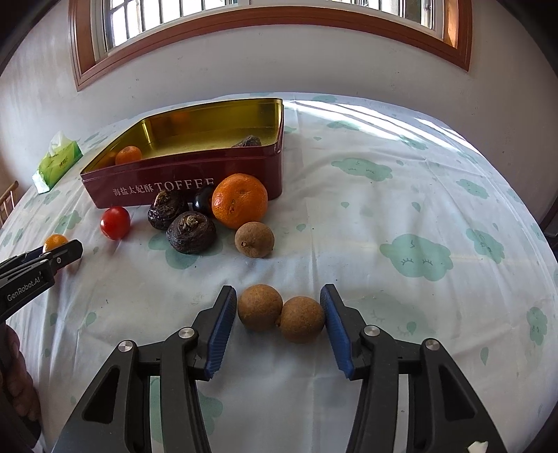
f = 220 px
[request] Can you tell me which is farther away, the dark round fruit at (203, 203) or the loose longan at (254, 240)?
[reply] The dark round fruit is further away.
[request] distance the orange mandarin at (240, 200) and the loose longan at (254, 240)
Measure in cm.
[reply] approx 3.1cm
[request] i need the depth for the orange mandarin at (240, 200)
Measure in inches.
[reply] Somewhere near 5.6in.
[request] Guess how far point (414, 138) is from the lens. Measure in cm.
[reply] Roughly 30.1cm.
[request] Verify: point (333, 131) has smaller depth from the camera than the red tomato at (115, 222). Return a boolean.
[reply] false
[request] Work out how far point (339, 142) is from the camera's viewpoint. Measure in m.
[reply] Roughly 0.262m from the viewpoint.
